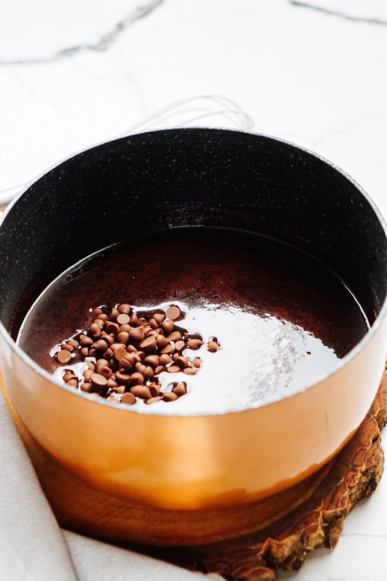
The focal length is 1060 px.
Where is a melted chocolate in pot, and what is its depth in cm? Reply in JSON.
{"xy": [215, 300], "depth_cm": 54.4}
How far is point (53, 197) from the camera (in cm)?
54.6
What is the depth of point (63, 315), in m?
0.539
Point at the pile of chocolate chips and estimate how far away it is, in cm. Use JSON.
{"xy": [132, 355], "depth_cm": 49.4}
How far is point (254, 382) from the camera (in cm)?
49.1
